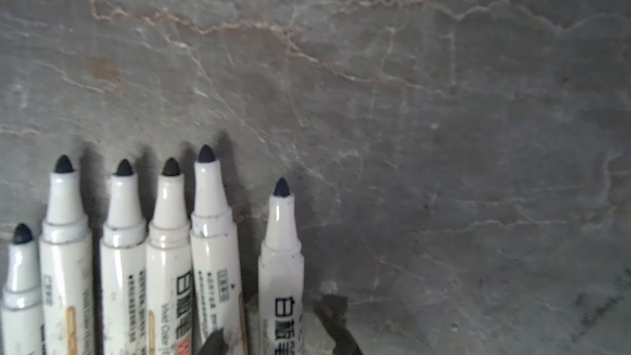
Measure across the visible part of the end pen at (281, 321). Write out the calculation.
True size ≈ 1.3 cm
Opposite edges: (259, 321), (300, 322)
Size in the image = √((300 - 259)² + (322 - 321)²) = 41 px
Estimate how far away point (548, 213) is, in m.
0.097
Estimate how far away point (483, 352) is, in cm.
10.8
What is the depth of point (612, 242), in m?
0.098
